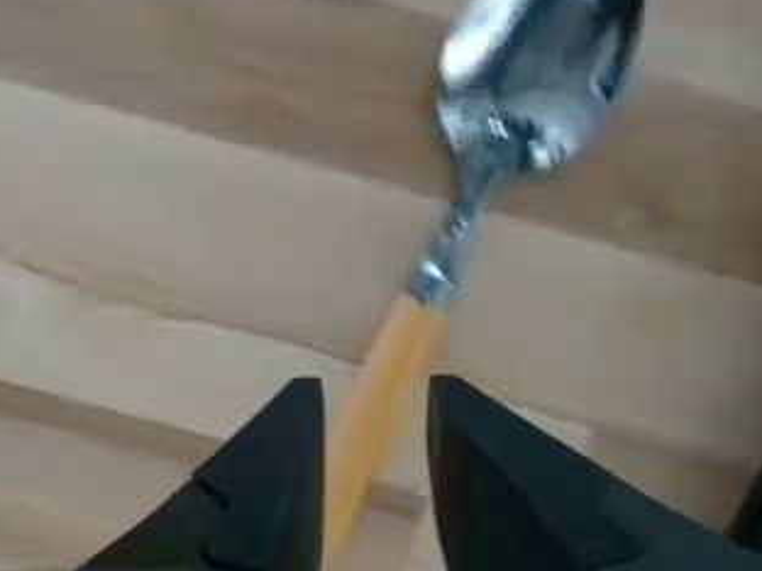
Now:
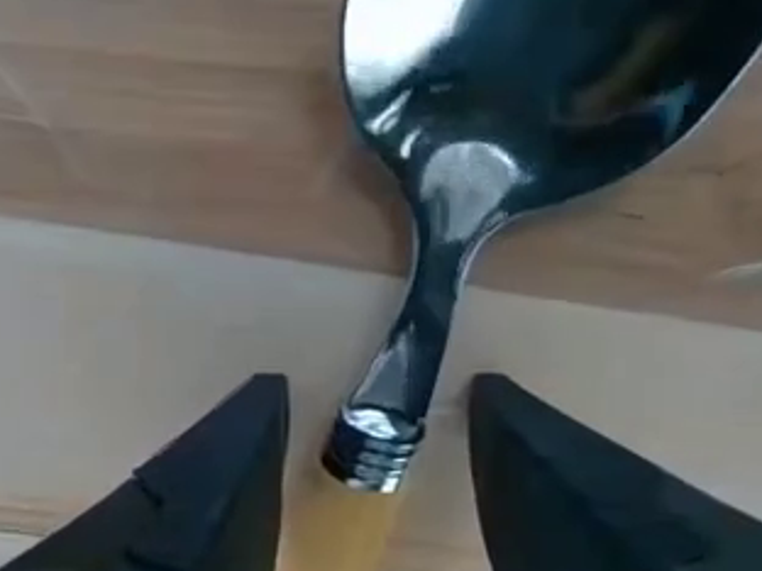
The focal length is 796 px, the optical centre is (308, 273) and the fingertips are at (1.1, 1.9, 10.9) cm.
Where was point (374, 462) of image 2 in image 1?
[431, 287]
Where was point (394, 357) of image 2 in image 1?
[447, 240]
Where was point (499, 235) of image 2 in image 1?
[500, 186]
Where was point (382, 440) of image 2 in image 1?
[436, 275]
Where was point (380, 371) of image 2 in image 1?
[438, 242]
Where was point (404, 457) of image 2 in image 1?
[446, 287]
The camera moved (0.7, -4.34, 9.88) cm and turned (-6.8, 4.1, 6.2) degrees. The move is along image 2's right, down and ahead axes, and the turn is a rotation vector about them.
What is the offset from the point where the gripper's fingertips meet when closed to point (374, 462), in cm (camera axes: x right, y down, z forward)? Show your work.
Same point in image 1: (431, 287)
Lens distortion: small
Without the rotation = (431, 287) rotated by (6.8, -4.1, -6.2) degrees = (369, 182)
Shift in y = 182 - 462 = -280 px
Pixels from centre = 182 - 273 = -91 px
Depth = (focal length * move down - pixels from centre * move ahead) / shift = (796 * (-4.34) - (-91) * 9.88) / (-280) = (-3454.64 - (-899.08)) / (-280) = -2555.56 / (-280) = 9.1 cm
Right of the camera = (x - centre x) * depth / focal length = (374 - 308) * 9.1 / 796 = 0.8 cm
Down from the camera = (y - centre y) * depth / focal length = (462 - 273) * 9.1 / 796 = 2.2 cm
From the fingertips = (right, down, depth) - fingertips = (0.8, 2.2, 9.1) - (1.1, 1.9, 10.9) = (-0.3, 0.3, -1.8) cm
Between the fingers? yes
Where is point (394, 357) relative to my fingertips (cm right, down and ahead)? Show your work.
Same point in image 1: (447, 240)
Lens distortion: small
Without the rotation = (447, 240) rotated by (6.8, -4.1, -6.2) degrees = (381, 133)
Shift in y = 133 - 357 = -224 px
Pixels from centre = 133 - 273 = -140 px
Depth = (focal length * move down - pixels from centre * move ahead) / shift = (796 * (-4.34) - (-140) * 9.88) / (-224) = (-3454.64 - (-1383.2)) / (-224) = -2071.44 / (-224) = 9.2 cm
Right of the camera = (x - centre x) * depth / focal length = (394 - 308) * 9.2 / 796 = 1.0 cm
Down from the camera = (y - centre y) * depth / focal length = (357 - 273) * 9.2 / 796 = 1.0 cm
From the fingertips = (right, down, depth) - fingertips = (1.0, 1.0, 9.2) - (1.1, 1.9, 10.9) = (-0.1, -0.9, -1.7) cm
Between the fingers? maybe
